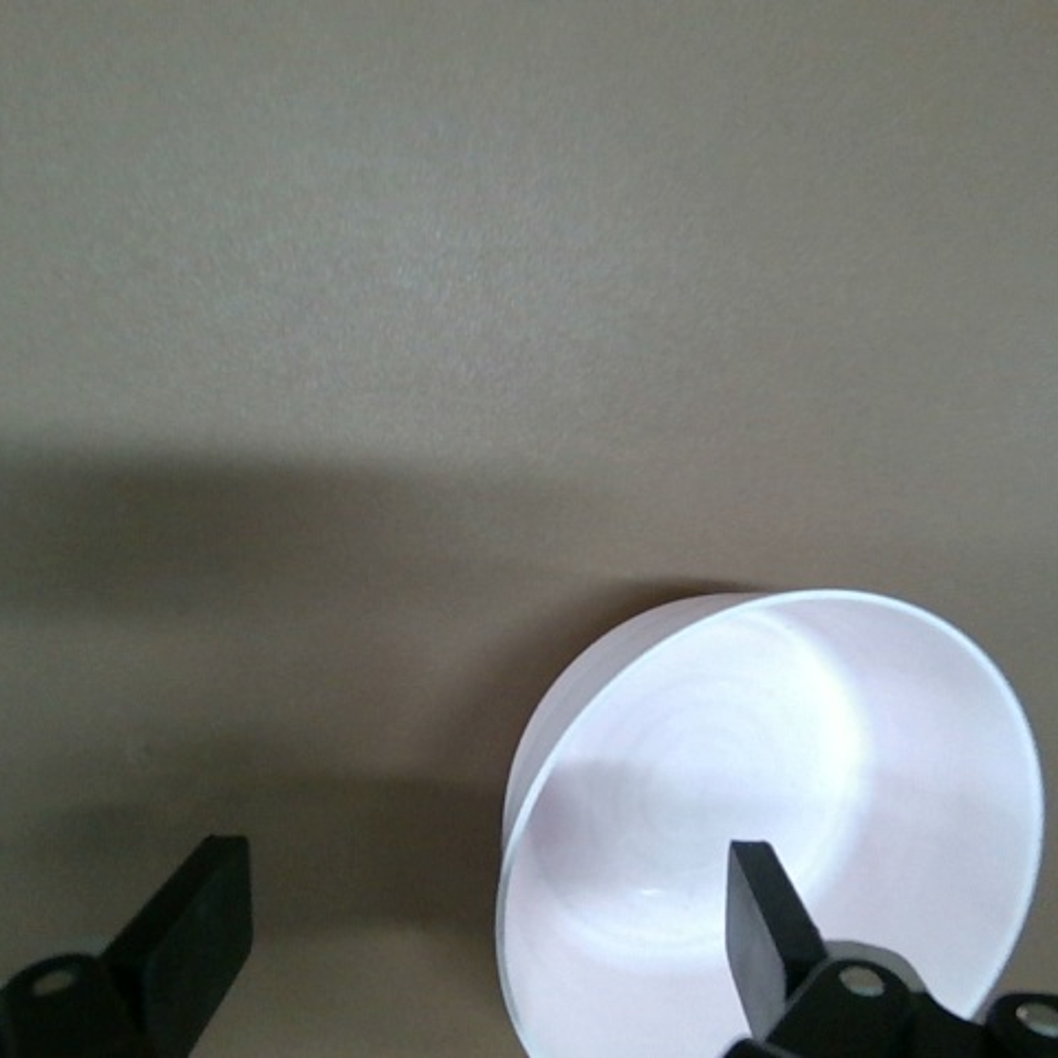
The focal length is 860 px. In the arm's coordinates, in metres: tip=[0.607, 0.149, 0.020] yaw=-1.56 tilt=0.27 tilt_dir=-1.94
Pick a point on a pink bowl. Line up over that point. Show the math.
Pink bowl: at (803, 750)
Spot straight below the gripper: (491, 861)
Gap right in the image ≈ 0.083 m
Gap up in the image ≈ 0.000 m
Image right, in the arm's axes = (cos(yaw), sin(yaw)) = (cos(-1.56), sin(-1.56)) = (0.011, -1.000)
Image up, in the arm's axes = (-sin(yaw), cos(yaw)) = (1.000, 0.011)
Move = gap right × image right + gap up × image up = 0.083 × (0.011, -1.000) + 0.000 × (1.000, 0.011) = (0.001, -0.083) m
Target = tip + move = (0.607, 0.149) + (0.001, -0.083) = (0.608, 0.066) m
Length of the move = √(0.001² + (-0.083)²) = 0.083 m
Already lined up (within 0.02 m)? 0.083 ≥ 0.02, so no
